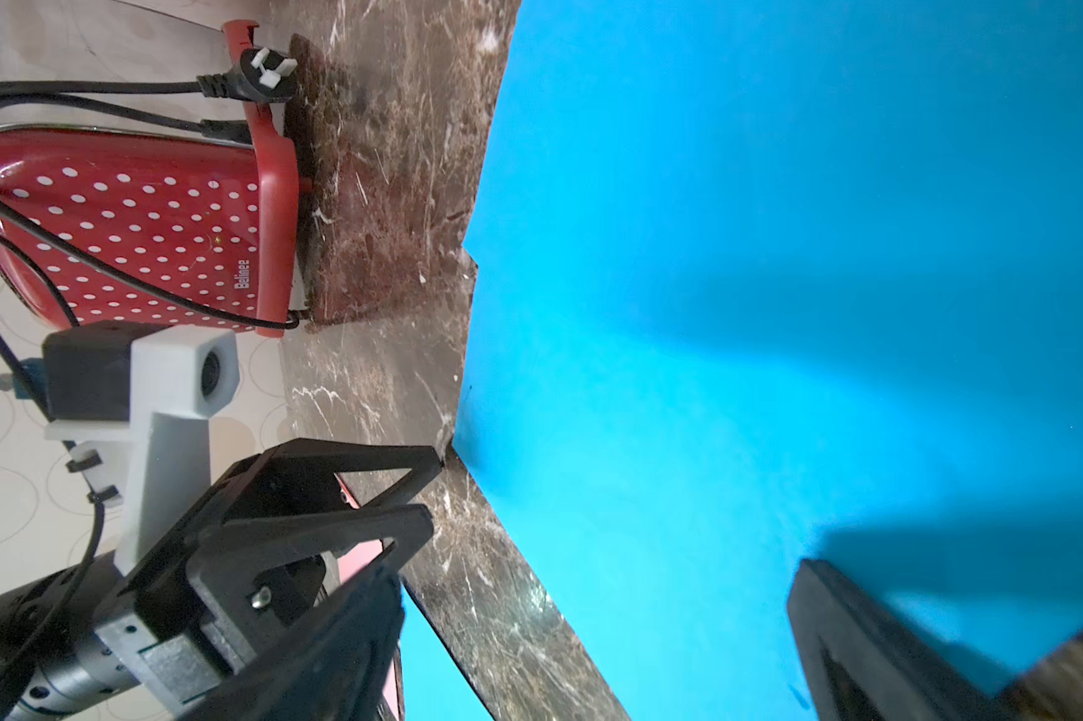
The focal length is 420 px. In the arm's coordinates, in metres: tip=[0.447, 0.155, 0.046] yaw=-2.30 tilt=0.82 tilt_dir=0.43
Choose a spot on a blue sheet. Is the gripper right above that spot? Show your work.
Blue sheet: pixel (829, 242)
Where the gripper would land: (687, 518)
Offset right in the image ≈ 0.032 m
Offset up in the image ≈ 0.071 m
Image right, in the arm's axes = (cos(yaw), sin(yaw)) = (cos(-2.30), sin(-2.30)) = (-0.666, -0.746)
Image up, in the arm's axes = (-sin(yaw), cos(yaw)) = (0.746, -0.666)
Move = offset right × image right + offset up × image up = 0.032 × (-0.666, -0.746) + 0.071 × (0.746, -0.666) = (0.032, -0.071) m
Target = tip + move = (0.447, 0.155) + (0.032, -0.071) = (0.479, 0.084) m
Length of the move = √(0.032² + (-0.071)²) = 0.078 m
Lined up (within 0.02 m)? 0.078 ≥ 0.02, so no
